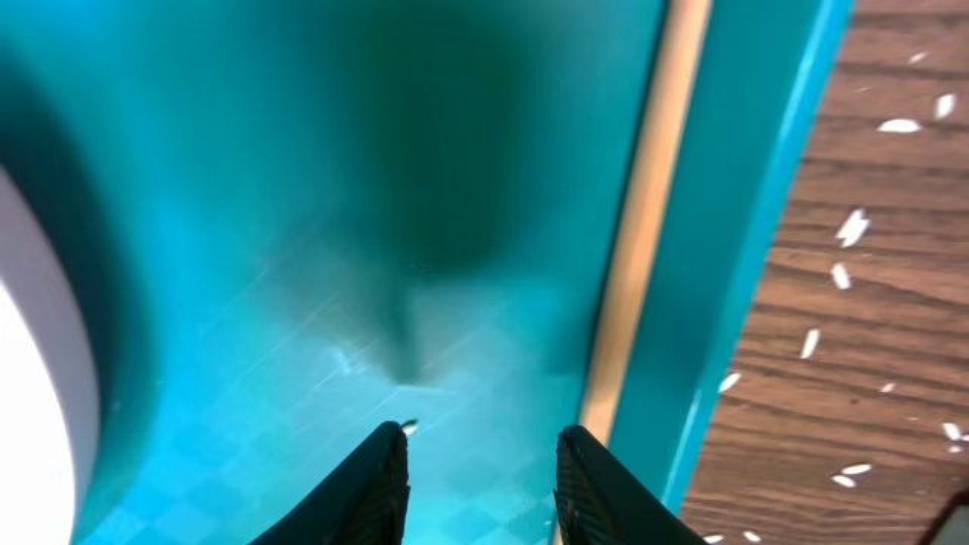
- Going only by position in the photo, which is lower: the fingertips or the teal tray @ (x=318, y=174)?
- the fingertips
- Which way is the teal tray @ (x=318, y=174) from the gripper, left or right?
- left
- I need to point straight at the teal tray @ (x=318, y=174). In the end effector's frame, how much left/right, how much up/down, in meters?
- 0.029 m to the left, 0.050 m up
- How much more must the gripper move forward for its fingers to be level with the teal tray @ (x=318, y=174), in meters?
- ~0.017 m
